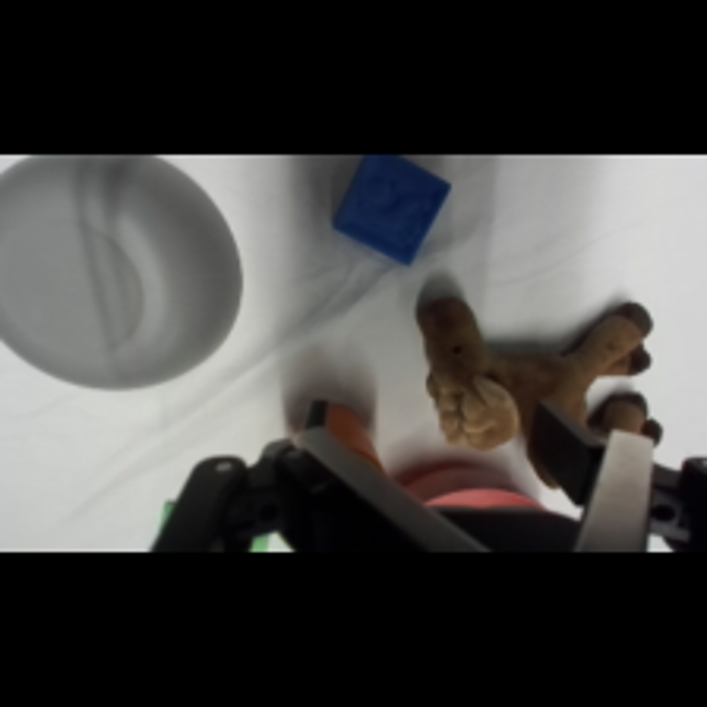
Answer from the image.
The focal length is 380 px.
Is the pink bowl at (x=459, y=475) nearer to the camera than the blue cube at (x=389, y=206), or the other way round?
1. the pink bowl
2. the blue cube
2.
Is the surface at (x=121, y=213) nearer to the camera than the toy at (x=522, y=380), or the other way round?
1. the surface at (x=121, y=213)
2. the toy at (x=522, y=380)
1.
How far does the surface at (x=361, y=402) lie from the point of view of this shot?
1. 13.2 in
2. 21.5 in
1.
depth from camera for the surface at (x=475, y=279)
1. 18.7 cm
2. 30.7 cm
2.
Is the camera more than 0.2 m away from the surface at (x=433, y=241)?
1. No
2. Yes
2.
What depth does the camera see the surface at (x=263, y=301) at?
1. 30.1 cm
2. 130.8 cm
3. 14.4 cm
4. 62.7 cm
1.
